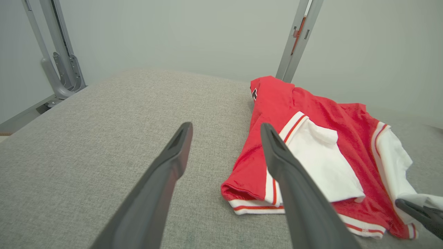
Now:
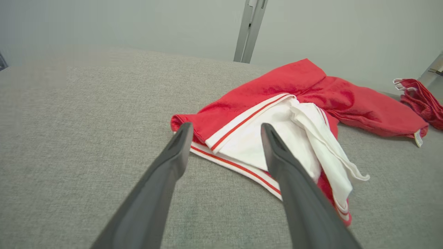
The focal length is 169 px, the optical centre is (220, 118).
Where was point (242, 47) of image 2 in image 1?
[282, 74]
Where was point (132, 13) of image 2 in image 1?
[188, 41]
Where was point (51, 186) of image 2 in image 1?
hidden
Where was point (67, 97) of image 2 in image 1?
[150, 110]
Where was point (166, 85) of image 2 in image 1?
[224, 107]
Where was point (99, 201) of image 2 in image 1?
[182, 196]
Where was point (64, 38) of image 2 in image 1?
[130, 59]
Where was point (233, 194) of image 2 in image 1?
hidden
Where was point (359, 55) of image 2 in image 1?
[406, 87]
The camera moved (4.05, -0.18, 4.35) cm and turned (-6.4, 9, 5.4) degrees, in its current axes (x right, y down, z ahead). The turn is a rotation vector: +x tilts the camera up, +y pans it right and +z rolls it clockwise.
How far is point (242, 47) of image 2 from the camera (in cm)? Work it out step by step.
In image 1: (282, 74)
Lens distortion: small
Without the rotation = (282, 74) rotated by (6.4, -9, -5.4) degrees = (250, 51)
Parallax in x = 250 - 242 = 8 px, too small to triangulate
Estimated depth ≈ 70.5 cm
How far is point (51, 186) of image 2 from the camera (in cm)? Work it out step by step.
In image 1: hidden, so can't triangulate
Estimated depth ≈ 14.2 cm
